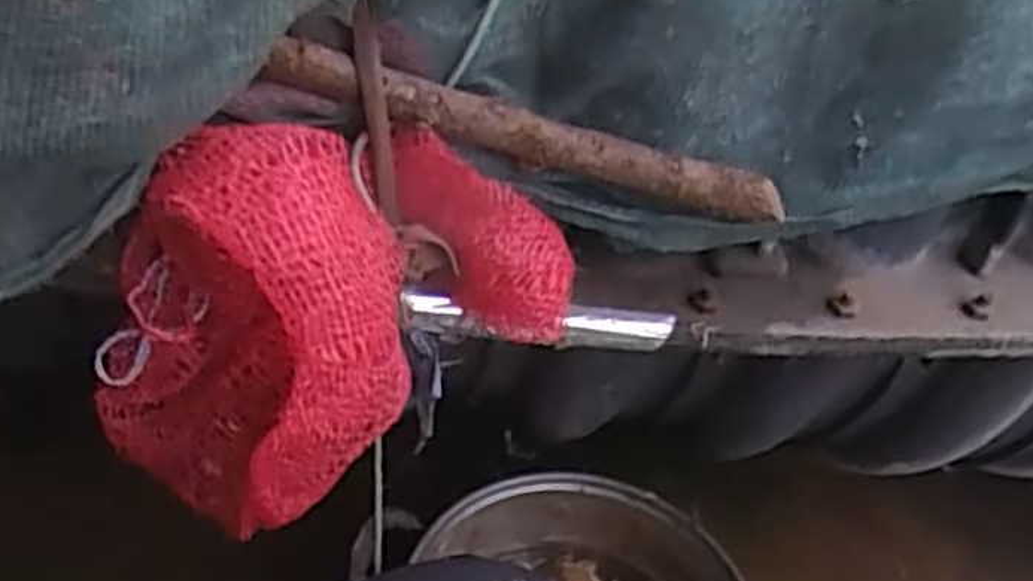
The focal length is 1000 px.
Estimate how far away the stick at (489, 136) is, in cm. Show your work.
Endpoints: (266, 59), (785, 215)
Actual span ≈ 27.3 cm
Span in pixels = √((785 - 266)² + (215 - 59)²) = 542 px
Distance from the camera = focal length · actual span / span in pixels = 1000 · 27.3 / 542 = 50.4 cm
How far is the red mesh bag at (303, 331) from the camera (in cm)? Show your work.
Endpoints: (109, 337), (557, 337)
Actual span ≈ 22.7 cm
Span in pixels = 557 - 109 = 448 px
Distance from the camera = focal length · actual span / span in pixels = 1000 · 22.7 / 448 = 50.7 cm
